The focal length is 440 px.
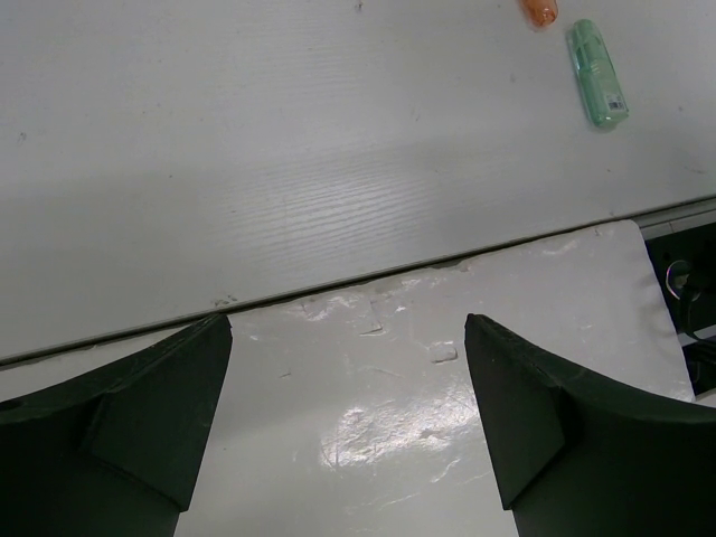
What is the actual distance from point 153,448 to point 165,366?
0.018m

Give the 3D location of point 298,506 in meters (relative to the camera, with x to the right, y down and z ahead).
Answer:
(-0.034, 0.124, 0.233)

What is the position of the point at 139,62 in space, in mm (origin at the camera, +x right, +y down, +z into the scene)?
(-132, -127, 258)

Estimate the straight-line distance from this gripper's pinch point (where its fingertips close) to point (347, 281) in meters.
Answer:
0.116

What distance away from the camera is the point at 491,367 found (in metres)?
0.116

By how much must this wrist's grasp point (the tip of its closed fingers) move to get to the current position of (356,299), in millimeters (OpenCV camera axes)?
(3, -2, 111)

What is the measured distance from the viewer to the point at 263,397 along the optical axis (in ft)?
0.785

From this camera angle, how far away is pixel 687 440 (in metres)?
0.047

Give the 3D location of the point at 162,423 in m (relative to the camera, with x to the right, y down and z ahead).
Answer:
(-0.046, 0.034, 0.100)

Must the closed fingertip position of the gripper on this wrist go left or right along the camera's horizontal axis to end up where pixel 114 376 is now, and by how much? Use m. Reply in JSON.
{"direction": "left", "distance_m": 0.046}

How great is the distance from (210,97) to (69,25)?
0.089m

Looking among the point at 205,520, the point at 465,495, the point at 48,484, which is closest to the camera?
the point at 48,484

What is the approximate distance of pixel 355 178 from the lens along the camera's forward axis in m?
0.275

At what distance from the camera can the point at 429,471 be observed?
0.251 metres

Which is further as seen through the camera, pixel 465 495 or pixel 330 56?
pixel 330 56

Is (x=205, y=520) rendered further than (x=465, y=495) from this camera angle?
No

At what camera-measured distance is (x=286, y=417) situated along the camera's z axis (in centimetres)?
24.0

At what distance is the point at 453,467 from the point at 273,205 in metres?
0.187

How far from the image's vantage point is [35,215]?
0.757 feet

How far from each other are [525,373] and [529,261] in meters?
0.216

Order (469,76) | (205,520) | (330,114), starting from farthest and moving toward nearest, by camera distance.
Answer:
(469,76), (330,114), (205,520)

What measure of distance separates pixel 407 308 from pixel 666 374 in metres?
0.190

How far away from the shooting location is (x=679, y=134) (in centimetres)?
34.2

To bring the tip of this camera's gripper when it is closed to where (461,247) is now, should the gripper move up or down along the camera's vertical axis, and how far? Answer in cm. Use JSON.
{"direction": "up", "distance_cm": 3.4}

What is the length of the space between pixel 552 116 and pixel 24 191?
1.112 ft

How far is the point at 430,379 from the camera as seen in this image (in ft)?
0.857

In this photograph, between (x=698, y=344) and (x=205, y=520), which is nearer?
(x=205, y=520)
